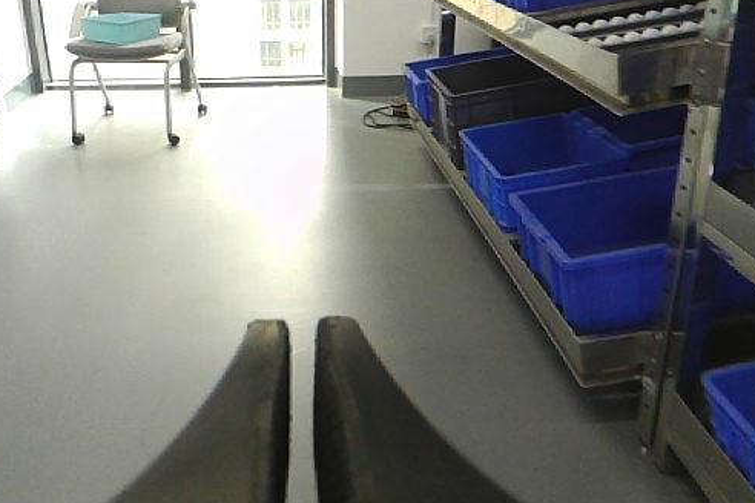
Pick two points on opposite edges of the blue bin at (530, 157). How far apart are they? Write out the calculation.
Actual span ≈ 34.9 cm
Opposite edges: (473, 188), (590, 125)
Span in pixels = √((590 - 473)² + (188 - 125)²) = 133 px
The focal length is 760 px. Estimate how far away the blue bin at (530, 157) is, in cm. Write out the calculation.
Distance from the camera = focal length × actual span / span in pixels = 760 × 34.9 / 133 = 199.4 cm
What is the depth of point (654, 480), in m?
1.388
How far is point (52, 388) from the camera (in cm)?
174.3
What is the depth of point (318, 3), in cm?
439.9
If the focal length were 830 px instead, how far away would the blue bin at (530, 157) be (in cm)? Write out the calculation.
Distance from the camera = focal length × actual span / span in pixels = 830 × 34.9 / 133 = 217.8 cm
